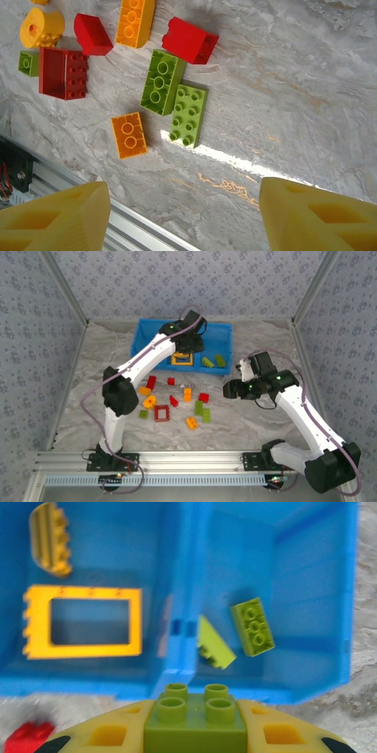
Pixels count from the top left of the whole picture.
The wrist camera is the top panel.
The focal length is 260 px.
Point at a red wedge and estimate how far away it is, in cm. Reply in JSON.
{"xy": [92, 33], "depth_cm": 30.4}
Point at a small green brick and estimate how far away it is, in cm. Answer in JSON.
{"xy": [29, 62], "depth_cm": 37.8}
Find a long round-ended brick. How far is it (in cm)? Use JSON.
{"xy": [135, 16], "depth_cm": 27.5}
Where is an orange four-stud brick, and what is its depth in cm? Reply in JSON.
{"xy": [128, 133], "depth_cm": 29.0}
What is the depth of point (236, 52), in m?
0.248
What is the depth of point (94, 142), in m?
0.356
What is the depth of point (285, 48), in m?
0.226
